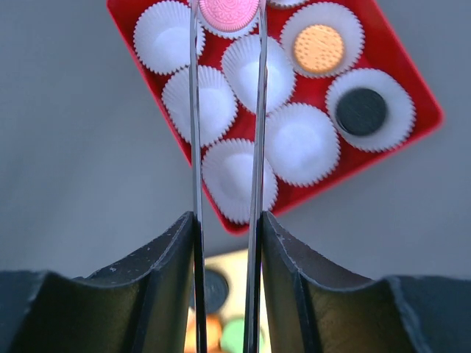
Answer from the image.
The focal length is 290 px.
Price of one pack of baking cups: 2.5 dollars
Question: Teleop here, how wide is the orange cookie @ (317,48) so I can set the jaws, in centimeters? Digits only.
Answer: 4.8

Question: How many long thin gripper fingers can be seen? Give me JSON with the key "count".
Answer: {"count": 2}

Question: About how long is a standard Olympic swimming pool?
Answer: An Olympic swimming pool is 50 meters long.

Question: will need to grip the black cookie @ (360,110), how wide is it
Give it in centimeters. Digits only.
Answer: 4.5

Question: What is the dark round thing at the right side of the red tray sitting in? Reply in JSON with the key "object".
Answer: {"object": "white paper baking cup"}

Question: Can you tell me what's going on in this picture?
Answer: A gripper with two long thin fingers is held over a red tray of white paper cups, a few of which have round, colored pieces in them, with more such pieces on a pale surface below.

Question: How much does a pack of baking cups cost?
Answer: A pack of baking cups costs 2.5 dollars.

